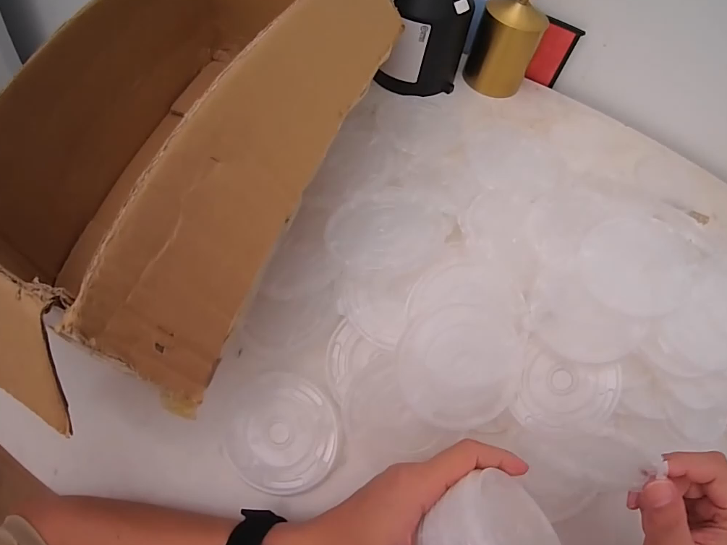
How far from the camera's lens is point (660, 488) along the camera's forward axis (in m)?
0.17

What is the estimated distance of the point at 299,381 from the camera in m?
0.32

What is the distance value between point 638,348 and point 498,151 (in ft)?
0.72

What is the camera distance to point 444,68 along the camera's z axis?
0.44 meters

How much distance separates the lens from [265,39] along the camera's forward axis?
0.23 metres

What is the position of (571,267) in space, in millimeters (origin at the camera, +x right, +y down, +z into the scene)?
(148, -5, 295)

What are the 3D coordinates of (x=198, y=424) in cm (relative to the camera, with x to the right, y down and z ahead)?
(-12.5, 10.5, 29.7)

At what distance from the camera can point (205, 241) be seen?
8.32 inches

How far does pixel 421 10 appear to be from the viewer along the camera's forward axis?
0.36 metres

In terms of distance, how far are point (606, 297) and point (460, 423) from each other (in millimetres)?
135

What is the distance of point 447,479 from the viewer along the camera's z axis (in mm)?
229

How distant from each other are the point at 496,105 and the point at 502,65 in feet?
0.16

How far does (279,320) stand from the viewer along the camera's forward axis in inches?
12.69

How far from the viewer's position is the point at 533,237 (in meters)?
0.32

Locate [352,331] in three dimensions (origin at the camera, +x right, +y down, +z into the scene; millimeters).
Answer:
(-9, 41, 316)

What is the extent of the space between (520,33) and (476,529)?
17.19 inches
